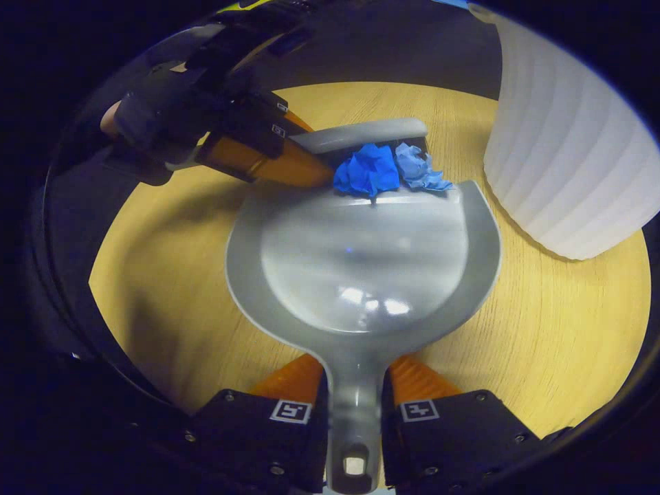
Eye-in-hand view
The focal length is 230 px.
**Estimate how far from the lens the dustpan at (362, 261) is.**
It's 16.3 cm away.

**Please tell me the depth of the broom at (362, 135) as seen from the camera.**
About 15.9 cm from the camera.

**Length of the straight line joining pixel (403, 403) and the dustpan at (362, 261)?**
That's roughly 11.4 cm.

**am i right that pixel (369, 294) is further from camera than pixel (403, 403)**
yes

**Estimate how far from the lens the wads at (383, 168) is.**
It's roughly 16.8 cm from the lens.

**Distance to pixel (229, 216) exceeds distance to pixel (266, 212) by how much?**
It's 6.4 cm deeper.

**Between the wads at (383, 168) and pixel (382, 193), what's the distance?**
Somewhere around 2.5 cm.

